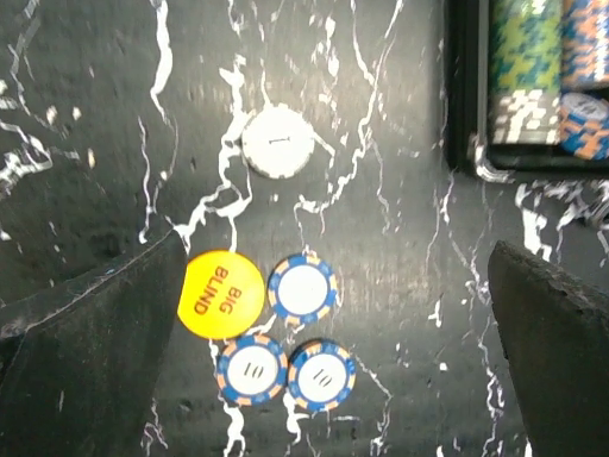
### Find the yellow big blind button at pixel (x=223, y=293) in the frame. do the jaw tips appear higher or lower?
higher

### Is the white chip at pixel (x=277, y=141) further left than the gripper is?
yep

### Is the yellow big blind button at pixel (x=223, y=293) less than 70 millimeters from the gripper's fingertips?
nope

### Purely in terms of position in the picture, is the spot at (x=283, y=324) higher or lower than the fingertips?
lower

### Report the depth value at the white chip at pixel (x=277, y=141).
~284 millimeters

